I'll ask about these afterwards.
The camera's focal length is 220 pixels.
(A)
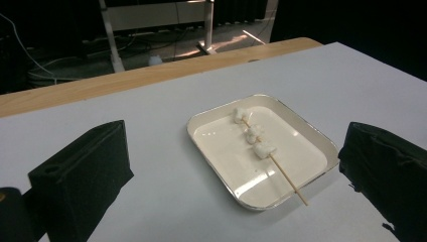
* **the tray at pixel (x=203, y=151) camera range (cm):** 27.0
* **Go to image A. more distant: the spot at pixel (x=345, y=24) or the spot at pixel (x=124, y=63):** spot at pixel (x=124, y=63)
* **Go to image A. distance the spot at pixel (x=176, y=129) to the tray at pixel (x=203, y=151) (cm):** 5.5
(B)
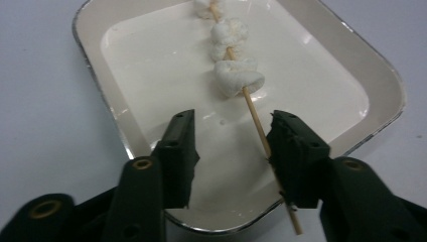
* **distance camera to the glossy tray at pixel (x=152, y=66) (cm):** 13.3
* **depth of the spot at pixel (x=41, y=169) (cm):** 10.3
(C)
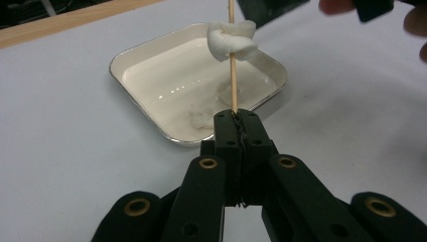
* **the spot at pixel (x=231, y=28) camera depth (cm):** 14.0
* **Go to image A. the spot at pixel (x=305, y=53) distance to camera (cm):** 50.2
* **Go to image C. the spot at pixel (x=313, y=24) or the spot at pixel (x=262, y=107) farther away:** spot at pixel (x=313, y=24)
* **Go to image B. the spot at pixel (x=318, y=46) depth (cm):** 15.2
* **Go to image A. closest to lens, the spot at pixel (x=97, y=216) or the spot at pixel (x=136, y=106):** spot at pixel (x=97, y=216)
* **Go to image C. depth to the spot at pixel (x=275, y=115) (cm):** 22.0
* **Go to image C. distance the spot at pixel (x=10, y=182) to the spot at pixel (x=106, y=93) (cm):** 10.9
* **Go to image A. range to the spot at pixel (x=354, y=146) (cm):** 8.0
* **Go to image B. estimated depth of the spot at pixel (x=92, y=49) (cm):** 12.7
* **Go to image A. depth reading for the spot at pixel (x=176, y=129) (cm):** 29.8
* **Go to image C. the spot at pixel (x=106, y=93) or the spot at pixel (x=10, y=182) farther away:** spot at pixel (x=106, y=93)
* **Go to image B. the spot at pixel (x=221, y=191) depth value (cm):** 10.5
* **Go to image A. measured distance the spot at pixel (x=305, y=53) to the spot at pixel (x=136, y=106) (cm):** 39.5
